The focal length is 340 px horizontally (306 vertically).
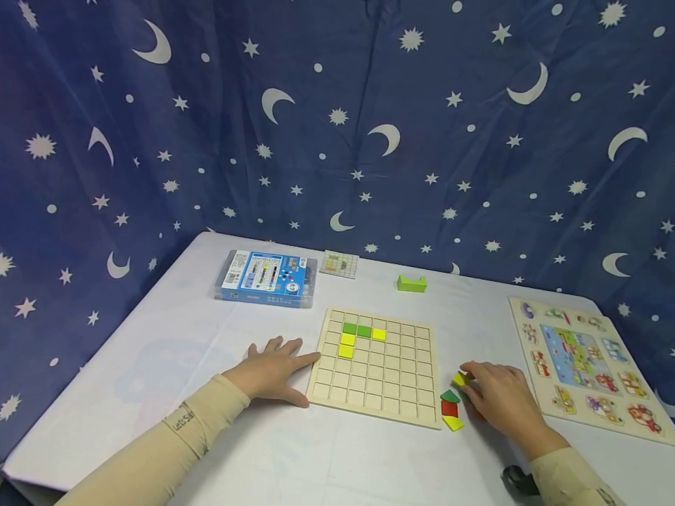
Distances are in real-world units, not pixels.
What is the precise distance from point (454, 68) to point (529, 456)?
24.91 inches

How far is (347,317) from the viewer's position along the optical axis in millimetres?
694

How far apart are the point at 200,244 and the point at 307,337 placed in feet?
1.273

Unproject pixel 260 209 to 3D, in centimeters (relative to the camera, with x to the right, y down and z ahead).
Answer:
(-18.3, -11.5, 78.4)

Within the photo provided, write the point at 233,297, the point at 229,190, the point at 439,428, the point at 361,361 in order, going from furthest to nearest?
the point at 229,190, the point at 233,297, the point at 361,361, the point at 439,428

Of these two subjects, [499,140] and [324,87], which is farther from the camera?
[499,140]

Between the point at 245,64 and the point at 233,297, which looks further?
the point at 233,297

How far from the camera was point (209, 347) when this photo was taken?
1.926 ft

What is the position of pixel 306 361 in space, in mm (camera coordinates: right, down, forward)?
(-55, 207, 574)

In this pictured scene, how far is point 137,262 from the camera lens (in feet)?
2.096

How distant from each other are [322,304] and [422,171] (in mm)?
366

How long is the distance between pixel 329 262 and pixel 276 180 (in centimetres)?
25.3

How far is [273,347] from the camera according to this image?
57.0cm

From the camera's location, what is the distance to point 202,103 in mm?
618

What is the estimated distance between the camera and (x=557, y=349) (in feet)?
2.321

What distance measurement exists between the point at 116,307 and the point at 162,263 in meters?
0.161

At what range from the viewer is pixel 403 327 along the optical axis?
0.696 metres

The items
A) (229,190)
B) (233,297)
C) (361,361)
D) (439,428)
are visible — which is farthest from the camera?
(229,190)

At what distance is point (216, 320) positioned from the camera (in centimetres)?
63.6

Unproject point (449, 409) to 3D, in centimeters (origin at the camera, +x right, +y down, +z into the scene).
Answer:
(18.7, 29.0, 57.0)

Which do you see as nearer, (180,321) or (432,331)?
(180,321)

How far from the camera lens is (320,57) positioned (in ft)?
1.778

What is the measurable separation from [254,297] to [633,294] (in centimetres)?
82.0
